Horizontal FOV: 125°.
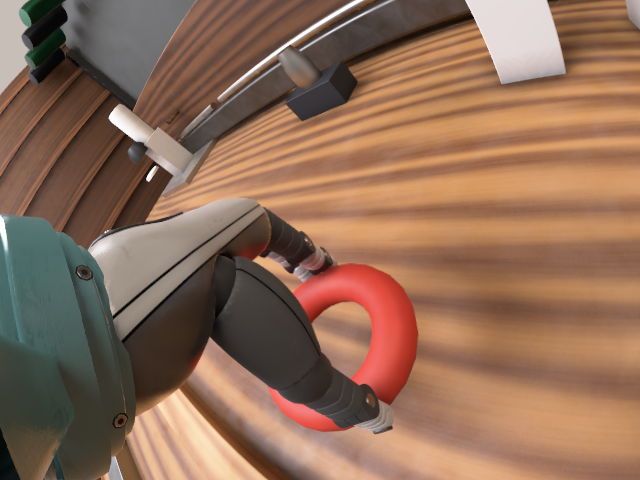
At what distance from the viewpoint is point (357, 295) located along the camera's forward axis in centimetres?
17.4

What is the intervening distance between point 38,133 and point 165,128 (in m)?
1.41

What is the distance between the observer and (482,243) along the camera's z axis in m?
0.21

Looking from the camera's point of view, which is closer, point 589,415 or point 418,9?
point 589,415

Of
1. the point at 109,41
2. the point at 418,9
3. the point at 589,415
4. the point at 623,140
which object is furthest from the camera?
the point at 109,41

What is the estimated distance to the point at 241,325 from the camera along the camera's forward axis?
80 mm

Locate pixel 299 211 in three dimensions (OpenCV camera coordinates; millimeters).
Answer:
(-29, -41, 417)

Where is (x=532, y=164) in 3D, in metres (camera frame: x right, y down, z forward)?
(0.194, -0.069, 0.213)

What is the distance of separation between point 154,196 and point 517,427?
8.693ft

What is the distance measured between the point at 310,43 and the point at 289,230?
0.64 metres

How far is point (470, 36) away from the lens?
38.4 centimetres

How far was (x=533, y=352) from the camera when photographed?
14.7cm

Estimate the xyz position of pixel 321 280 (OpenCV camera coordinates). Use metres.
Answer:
(0.001, 0.027, 0.195)

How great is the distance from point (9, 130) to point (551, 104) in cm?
294.1

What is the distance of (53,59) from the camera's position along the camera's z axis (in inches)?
51.11

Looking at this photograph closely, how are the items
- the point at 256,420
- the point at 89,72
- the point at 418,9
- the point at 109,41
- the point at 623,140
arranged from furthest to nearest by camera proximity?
the point at 89,72 → the point at 109,41 → the point at 418,9 → the point at 256,420 → the point at 623,140

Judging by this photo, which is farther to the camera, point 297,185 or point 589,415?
point 297,185

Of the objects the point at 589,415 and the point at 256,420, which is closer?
the point at 589,415

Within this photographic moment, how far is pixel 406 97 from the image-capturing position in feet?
1.32

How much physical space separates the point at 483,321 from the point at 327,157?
34.3 centimetres

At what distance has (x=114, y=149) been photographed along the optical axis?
194.7 centimetres

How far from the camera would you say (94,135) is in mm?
1807

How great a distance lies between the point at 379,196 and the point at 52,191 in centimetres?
249.6
